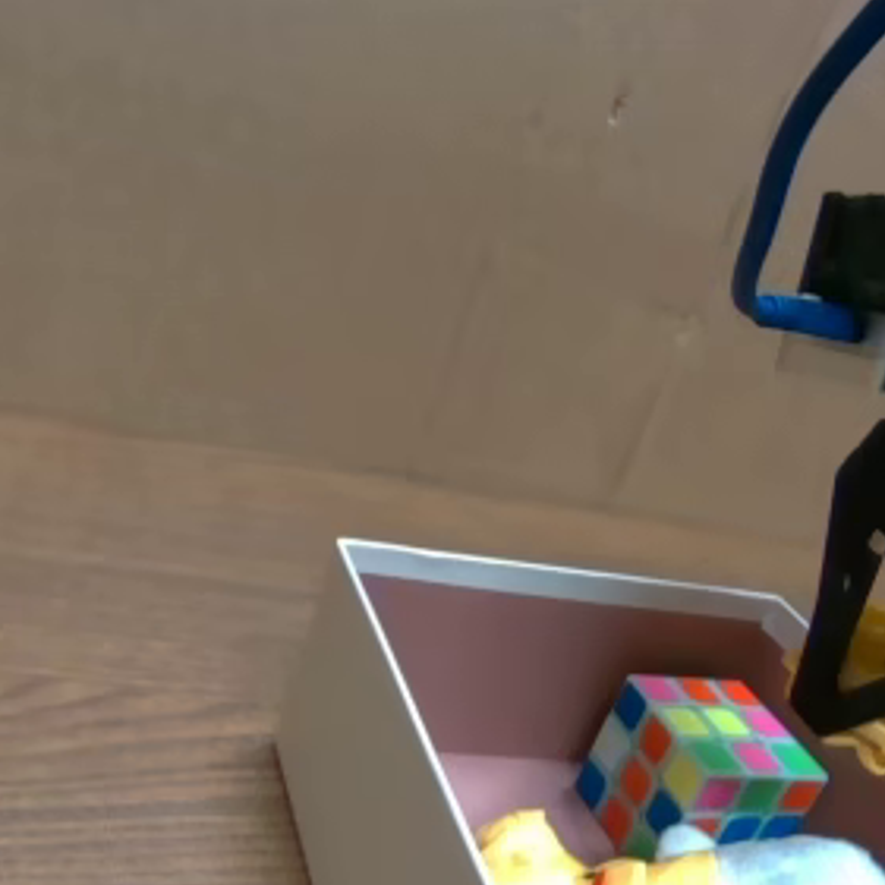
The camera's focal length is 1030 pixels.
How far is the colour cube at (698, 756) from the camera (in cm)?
38.0
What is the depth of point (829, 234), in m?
0.285
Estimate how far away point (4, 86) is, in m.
0.498
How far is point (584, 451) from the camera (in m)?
0.662
